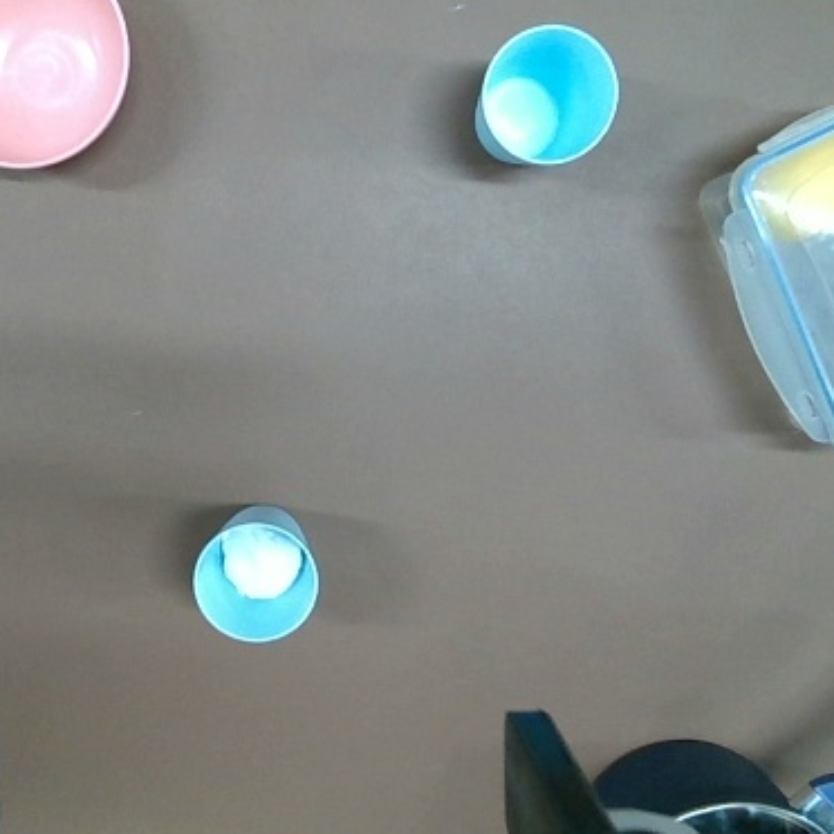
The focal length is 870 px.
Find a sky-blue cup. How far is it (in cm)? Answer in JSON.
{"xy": [545, 108], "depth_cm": 55.3}
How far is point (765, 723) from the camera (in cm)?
62.6
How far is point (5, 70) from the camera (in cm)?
54.8
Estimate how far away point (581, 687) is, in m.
0.623
